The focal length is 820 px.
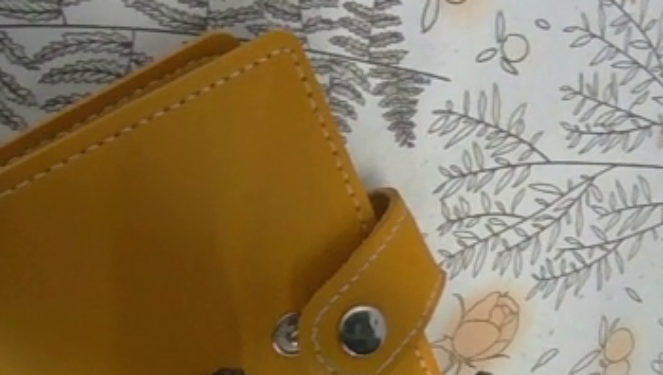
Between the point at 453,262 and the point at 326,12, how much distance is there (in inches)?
2.46

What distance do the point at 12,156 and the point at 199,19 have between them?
0.041 metres

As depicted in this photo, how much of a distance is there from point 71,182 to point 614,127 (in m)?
0.128

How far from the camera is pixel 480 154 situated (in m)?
0.184

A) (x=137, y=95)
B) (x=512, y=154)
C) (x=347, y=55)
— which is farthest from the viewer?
(x=512, y=154)

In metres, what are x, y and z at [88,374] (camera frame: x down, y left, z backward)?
(0.032, 0.042, -0.139)

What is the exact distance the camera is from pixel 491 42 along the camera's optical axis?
180 mm

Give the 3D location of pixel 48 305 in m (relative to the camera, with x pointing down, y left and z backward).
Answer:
(0.020, 0.046, -0.134)

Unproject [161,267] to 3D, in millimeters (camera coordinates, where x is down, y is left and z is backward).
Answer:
(14, 29, -141)

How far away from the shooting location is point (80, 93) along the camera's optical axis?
0.485ft

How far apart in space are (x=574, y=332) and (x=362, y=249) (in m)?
0.081

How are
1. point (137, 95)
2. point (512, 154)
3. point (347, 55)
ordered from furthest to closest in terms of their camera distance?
point (512, 154), point (347, 55), point (137, 95)

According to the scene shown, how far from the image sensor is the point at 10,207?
0.421ft

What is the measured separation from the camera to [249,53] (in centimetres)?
14.3

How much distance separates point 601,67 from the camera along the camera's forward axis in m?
0.193

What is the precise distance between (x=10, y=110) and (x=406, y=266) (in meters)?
0.076

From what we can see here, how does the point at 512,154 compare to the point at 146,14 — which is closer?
the point at 146,14

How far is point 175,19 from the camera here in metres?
0.152

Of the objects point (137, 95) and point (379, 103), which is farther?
point (379, 103)

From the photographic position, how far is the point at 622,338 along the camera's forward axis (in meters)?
0.212

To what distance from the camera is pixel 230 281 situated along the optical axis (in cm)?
14.6

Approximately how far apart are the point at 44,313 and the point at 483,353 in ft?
0.345
